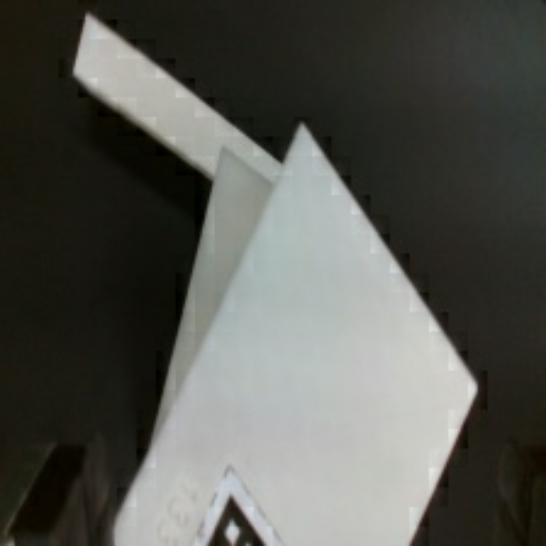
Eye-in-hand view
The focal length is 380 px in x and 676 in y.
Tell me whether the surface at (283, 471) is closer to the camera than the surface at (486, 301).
yes
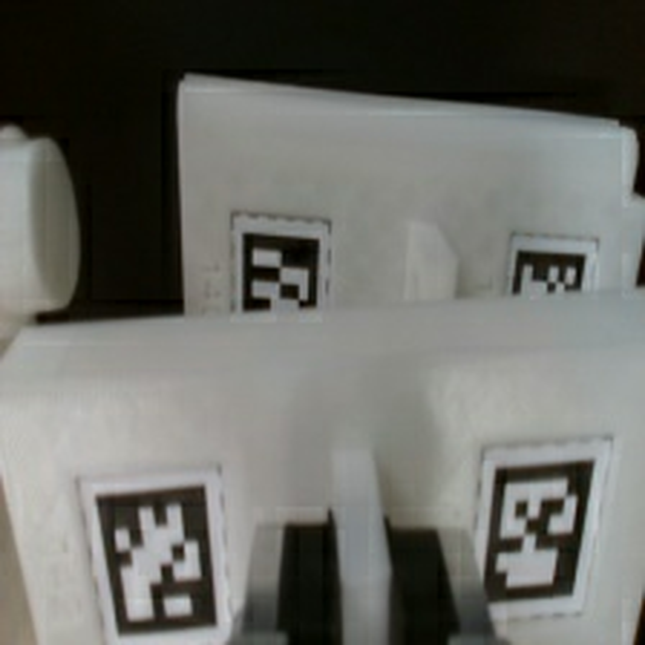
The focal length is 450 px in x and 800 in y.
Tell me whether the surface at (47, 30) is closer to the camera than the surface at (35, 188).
no
